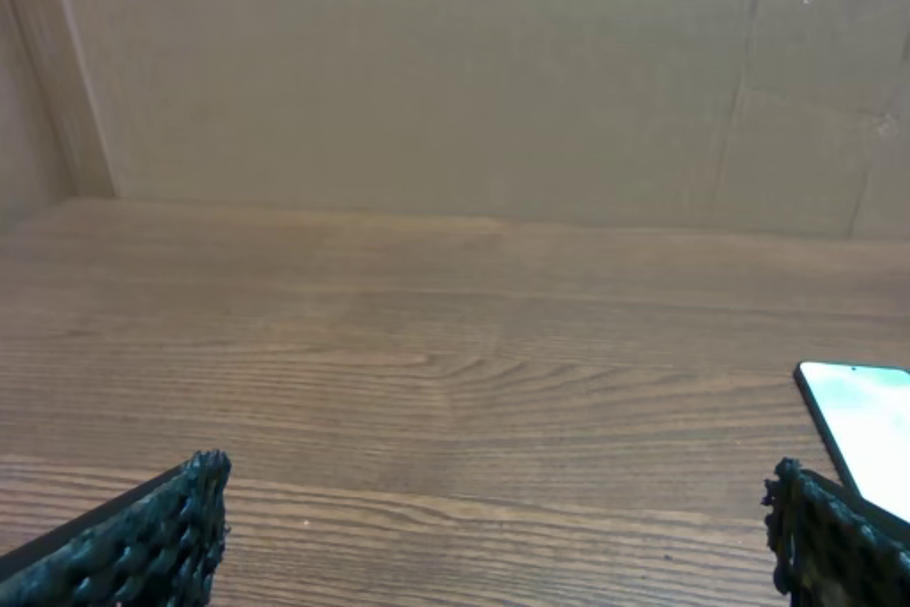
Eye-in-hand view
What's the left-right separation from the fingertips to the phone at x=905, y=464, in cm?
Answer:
22.0 centimeters right
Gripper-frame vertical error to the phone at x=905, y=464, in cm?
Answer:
15.1 centimeters down
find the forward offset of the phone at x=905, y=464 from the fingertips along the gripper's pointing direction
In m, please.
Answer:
0.168 meters
